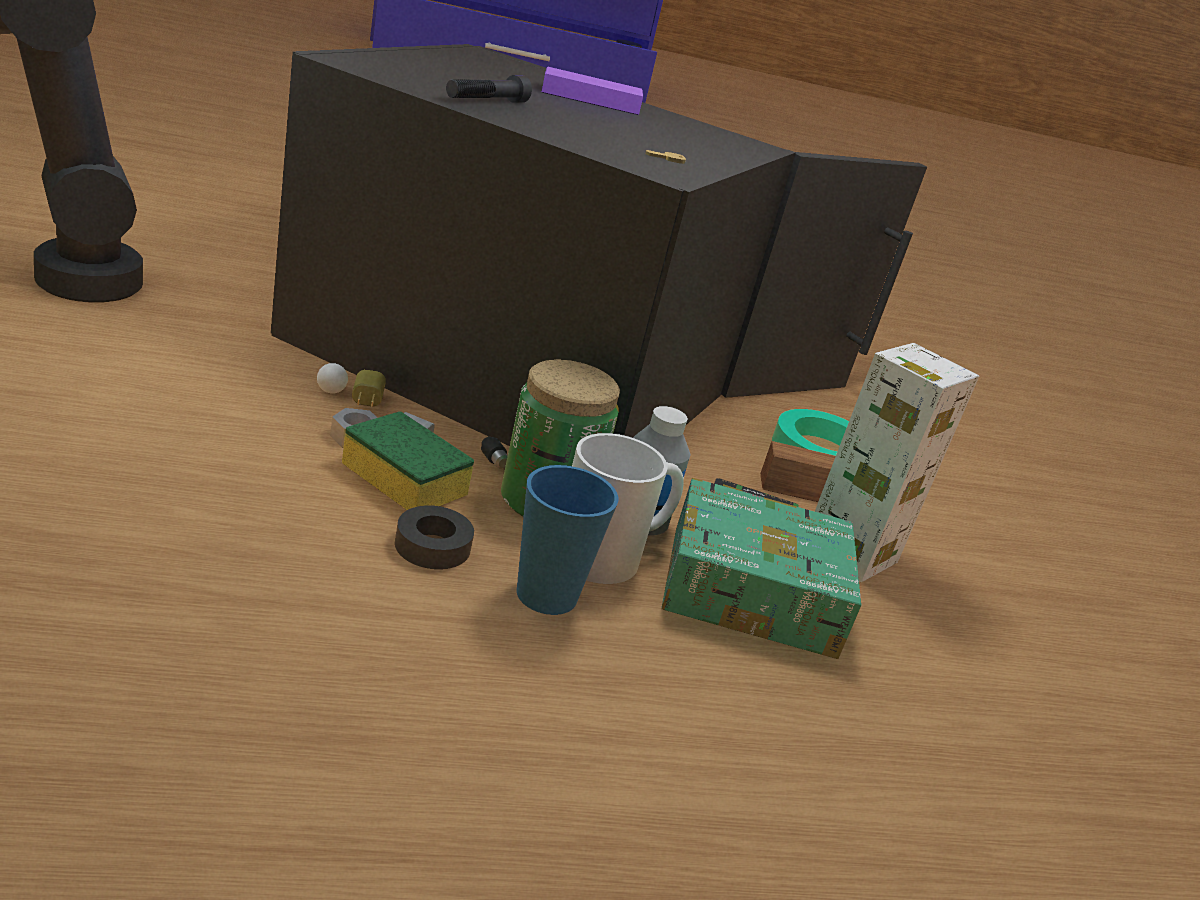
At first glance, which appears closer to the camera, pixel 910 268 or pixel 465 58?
pixel 465 58

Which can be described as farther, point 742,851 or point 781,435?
point 781,435

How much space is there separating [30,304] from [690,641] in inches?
29.23

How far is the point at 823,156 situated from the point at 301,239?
54.7cm

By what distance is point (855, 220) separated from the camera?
3.879 feet

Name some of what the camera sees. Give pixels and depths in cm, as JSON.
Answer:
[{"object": "ball", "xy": [332, 378], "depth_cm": 101.1}, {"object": "cup", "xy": [561, 535], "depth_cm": 76.0}]

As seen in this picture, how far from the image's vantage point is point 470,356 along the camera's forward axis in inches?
39.40

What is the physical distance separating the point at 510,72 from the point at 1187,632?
2.899ft

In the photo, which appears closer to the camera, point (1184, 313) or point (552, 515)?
point (552, 515)

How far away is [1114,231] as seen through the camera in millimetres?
2652

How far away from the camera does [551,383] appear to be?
0.868 meters

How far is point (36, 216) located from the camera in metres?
1.241

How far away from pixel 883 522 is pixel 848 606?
129 mm

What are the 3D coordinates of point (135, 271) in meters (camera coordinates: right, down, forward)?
(-0.488, -0.187, 1.103)

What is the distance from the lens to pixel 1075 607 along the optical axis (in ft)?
3.250

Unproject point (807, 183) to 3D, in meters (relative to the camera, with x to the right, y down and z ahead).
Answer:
(0.220, -0.283, 1.113)

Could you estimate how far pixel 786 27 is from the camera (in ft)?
12.177

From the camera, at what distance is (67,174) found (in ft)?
3.328
